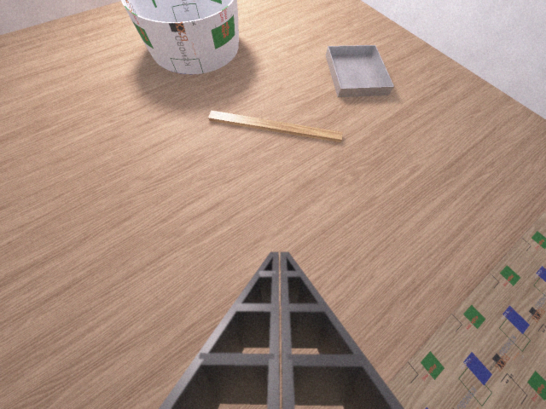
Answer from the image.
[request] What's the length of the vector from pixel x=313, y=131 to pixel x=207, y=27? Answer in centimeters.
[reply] 25.9
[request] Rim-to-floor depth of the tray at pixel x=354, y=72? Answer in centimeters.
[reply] 1.8
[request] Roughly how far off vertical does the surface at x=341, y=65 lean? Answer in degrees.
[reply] 90
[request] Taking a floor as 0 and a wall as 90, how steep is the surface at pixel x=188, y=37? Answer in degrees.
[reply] 88
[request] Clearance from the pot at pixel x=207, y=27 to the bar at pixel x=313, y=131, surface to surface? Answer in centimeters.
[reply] 11.3
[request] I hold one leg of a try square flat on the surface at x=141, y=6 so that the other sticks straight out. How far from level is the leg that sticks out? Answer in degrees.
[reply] 3
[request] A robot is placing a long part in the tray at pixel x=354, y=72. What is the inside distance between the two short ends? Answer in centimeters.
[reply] 12.8
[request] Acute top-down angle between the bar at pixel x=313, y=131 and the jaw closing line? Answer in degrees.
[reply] 10
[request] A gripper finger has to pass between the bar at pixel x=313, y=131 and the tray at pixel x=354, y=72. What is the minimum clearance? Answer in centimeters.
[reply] 9.5
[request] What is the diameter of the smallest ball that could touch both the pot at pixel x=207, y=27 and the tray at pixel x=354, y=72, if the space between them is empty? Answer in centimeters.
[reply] 19.3
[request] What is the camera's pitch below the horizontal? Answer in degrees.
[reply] 67
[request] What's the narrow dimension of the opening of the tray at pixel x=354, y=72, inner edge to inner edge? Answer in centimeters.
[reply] 10.4
